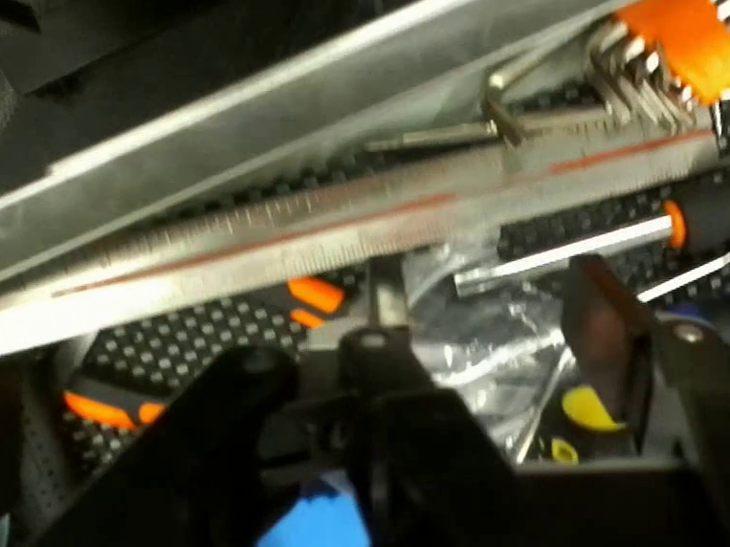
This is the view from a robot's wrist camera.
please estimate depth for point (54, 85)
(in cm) 108.4 cm.
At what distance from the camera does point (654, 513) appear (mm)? 81 mm.
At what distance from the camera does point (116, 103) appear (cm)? 108.9 cm.
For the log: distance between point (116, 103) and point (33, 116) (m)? 0.126 m.
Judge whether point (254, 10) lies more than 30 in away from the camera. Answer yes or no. Yes.
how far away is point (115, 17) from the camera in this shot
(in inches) 40.3 in.
